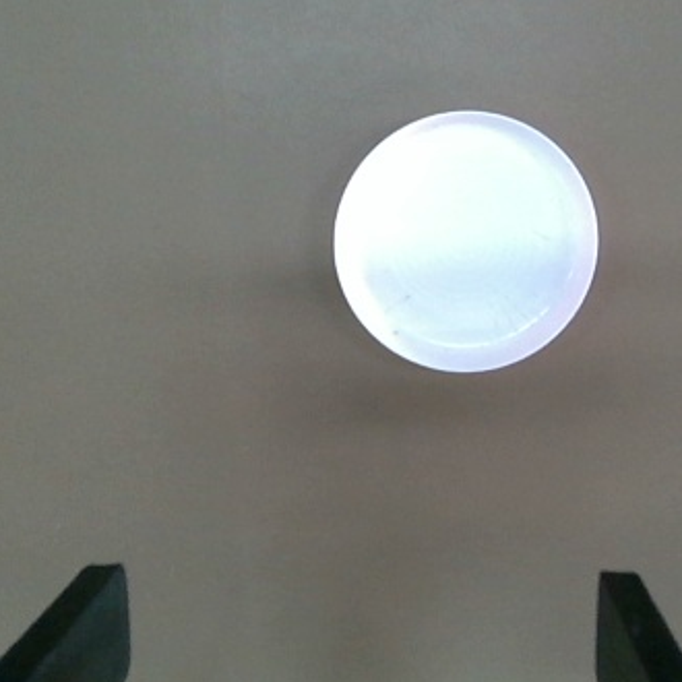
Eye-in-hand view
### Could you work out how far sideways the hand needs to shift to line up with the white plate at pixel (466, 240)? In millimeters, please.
The side-to-side move that centers the gripper on the white plate at pixel (466, 240) is 46 millimeters right.

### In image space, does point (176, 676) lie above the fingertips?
No.

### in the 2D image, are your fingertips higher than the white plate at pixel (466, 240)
No.

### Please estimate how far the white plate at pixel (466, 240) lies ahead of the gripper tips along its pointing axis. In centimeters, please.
Along where the gripper points, the separation between its tips and the white plate at pixel (466, 240) is 41.6 centimeters.

